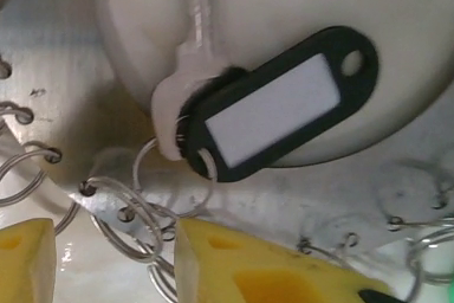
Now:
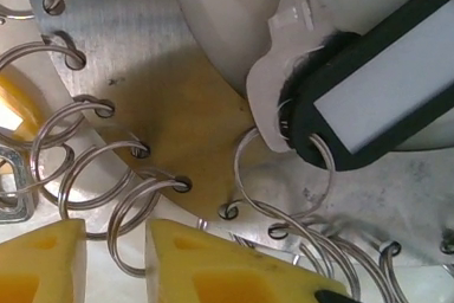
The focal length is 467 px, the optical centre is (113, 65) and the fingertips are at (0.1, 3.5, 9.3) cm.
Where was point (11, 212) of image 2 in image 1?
out of view
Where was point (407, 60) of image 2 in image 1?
[279, 93]
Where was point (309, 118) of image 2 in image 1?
[201, 134]
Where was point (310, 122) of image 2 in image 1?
[201, 137]
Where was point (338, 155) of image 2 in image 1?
[220, 168]
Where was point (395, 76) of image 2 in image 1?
[269, 105]
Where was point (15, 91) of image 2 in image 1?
out of view
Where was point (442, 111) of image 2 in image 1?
[305, 141]
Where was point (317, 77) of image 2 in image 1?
[211, 100]
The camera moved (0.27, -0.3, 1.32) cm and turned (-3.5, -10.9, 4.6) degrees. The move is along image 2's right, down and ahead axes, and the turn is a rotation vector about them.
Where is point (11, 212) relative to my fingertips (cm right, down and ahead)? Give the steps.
In image 1: out of view, so can't triangulate
Depth ≈ 10.9 cm
Right of the camera = (x − centre x) × depth ÷ focal length = (11 − 113) × 10.9 ÷ 467 = -2.4 cm
Down from the camera = (y − centre y) × depth ÷ focal length = (212 − 65) × 10.9 ÷ 467 = 3.4 cm
Offset = (right, down, depth) − fingertips = (-2.4, 3.4, 10.9) − (0.1, 3.5, 9.3) = (-2.5, -0.1, 1.6) cm
If I closed now, would that point be between the fingertips? maybe
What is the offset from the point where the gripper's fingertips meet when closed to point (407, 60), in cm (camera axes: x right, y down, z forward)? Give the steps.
In image 1: (279, 93)
Lens distortion: too large to triangulate
Depth ≈ 8.2 cm
Right of the camera = (x − centre x) × depth ÷ focal length = (407 − 113) × 8.2 ÷ 467 = 5.2 cm
Down from the camera = (y − centre y) × depth ÷ focal length = (60 − 65) × 8.2 ÷ 467 = -0.1 cm
Offset = (right, down, depth) − fingertips = (5.2, -0.1, 8.2) − (0.1, 3.5, 9.3) = (5.1, -3.6, -1.1) cm
If I closed now, would that point be between the fingertips? no
